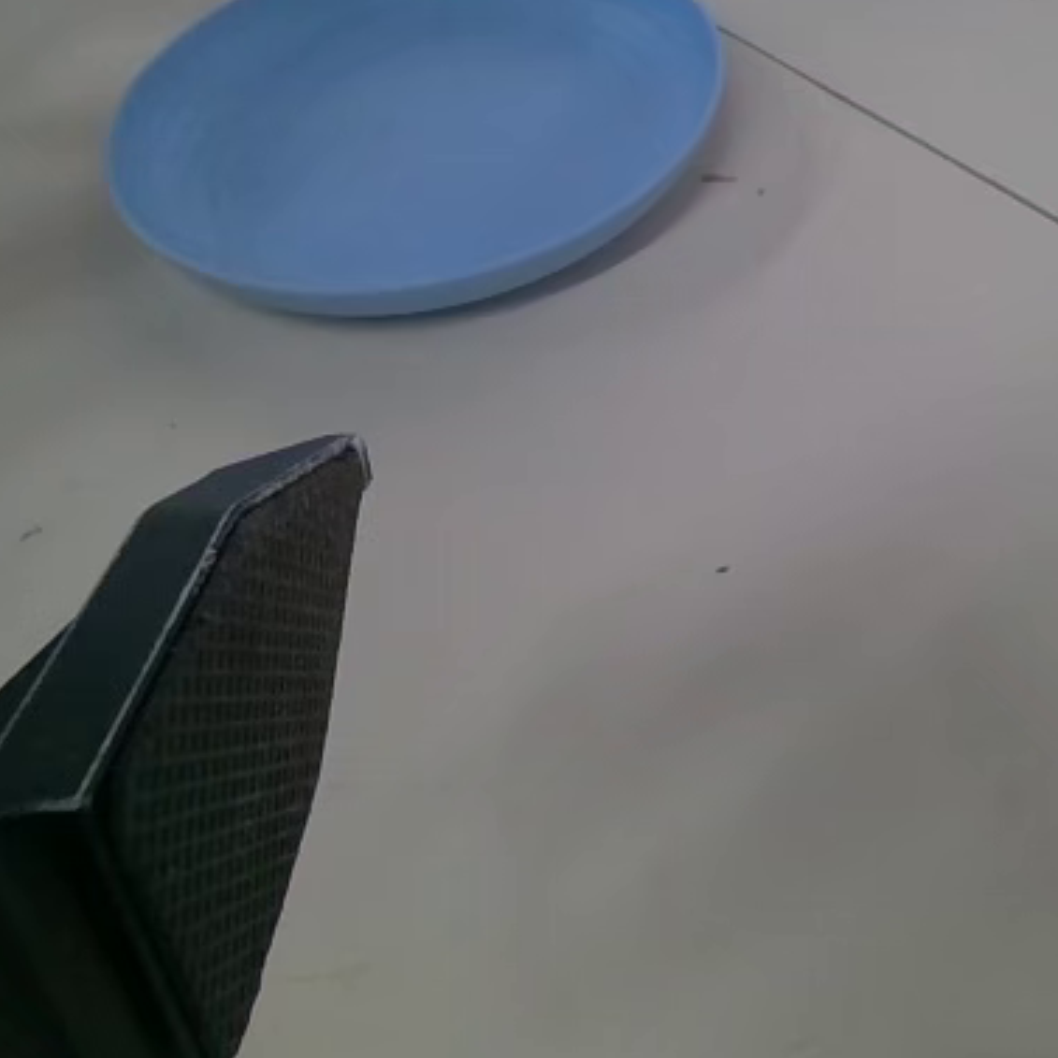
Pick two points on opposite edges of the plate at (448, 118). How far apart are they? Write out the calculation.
Physical size ≈ 19.5 cm
Opposite edges: (114, 186), (722, 64)
Size in pixels = sqrt((722 - 114)^2 + (186 - 64)^2) = 620 px
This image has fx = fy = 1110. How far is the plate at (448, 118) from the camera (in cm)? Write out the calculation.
Distance = focal length * physical size / size in pixels = 1110 * 19.5 / 620 = 34.9 cm
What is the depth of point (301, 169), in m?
0.362
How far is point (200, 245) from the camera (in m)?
0.333
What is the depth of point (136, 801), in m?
0.060
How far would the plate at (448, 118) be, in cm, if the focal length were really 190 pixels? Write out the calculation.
Distance = focal length * physical size / size in pixels = 190 * 19.5 / 620 = 6.0 cm
